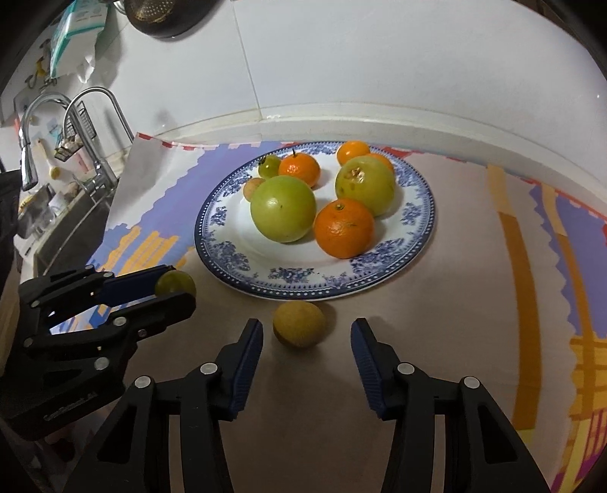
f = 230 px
which one is more distant the point at (x=432, y=251) or the point at (x=189, y=93) the point at (x=189, y=93)
Of the point at (x=362, y=285) and the point at (x=369, y=347), which one is farther from the camera? the point at (x=362, y=285)
Assess if the point at (x=245, y=417) is at a larger distance from the camera than the point at (x=386, y=210). (Y/N) N
Find the distance between the point at (x=435, y=370) and the camera. Report lengths in cm. approximately 10.8cm
